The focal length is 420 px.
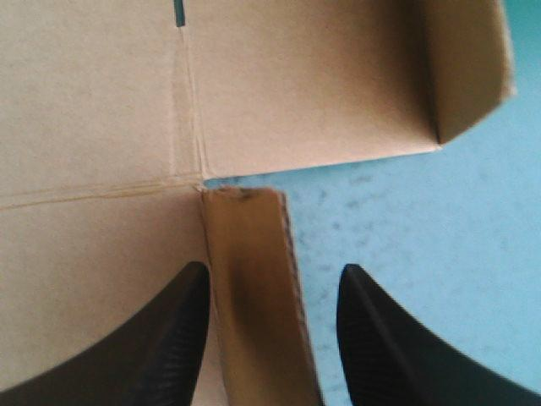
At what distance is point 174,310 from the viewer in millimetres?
90

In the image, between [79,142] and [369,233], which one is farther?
[369,233]

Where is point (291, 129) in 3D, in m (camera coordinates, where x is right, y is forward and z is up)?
(0.009, 0.171, 0.022)

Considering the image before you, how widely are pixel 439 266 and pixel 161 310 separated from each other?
137 millimetres

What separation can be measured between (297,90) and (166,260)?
0.085 meters

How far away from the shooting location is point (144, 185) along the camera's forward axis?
15.5cm

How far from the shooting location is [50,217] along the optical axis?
0.146 m

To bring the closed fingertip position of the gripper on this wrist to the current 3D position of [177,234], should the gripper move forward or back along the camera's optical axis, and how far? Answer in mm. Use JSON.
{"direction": "forward", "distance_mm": 34}

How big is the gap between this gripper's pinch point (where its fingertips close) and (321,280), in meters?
0.052

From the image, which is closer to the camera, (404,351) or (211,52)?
(404,351)

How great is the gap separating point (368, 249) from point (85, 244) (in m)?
0.110

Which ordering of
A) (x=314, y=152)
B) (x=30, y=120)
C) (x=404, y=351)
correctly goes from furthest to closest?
1. (x=314, y=152)
2. (x=30, y=120)
3. (x=404, y=351)

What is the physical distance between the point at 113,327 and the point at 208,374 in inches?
1.52

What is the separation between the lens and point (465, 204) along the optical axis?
19.1 cm

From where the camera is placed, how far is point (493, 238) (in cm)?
19.3

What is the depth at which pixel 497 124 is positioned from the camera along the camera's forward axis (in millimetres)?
198

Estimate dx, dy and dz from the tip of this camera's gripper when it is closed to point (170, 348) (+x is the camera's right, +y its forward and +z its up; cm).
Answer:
(-2.0, -4.2, 0.1)

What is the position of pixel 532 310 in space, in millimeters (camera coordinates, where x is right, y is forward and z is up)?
(123, 197, -60)

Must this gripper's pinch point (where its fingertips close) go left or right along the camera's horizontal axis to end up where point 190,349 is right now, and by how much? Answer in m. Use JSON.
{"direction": "left", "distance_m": 0.020}

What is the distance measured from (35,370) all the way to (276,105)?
0.129m

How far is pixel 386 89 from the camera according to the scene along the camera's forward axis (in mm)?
184

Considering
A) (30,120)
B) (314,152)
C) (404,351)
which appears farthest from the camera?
(314,152)

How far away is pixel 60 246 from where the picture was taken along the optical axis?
14.6 cm

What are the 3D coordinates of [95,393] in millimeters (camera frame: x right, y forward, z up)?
(-25, 60, -30)

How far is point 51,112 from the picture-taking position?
0.150 meters

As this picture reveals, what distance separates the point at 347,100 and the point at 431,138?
0.043m

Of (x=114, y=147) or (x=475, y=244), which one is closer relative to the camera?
(x=114, y=147)
